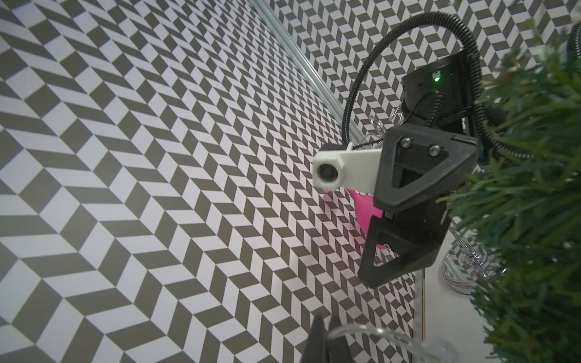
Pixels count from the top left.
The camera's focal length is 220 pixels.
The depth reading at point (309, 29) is 70.0 centimetres.
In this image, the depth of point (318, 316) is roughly 7.9 centimetres.
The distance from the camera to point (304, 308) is 30.0 centimetres.
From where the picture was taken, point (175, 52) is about 40.2 centimetres away.
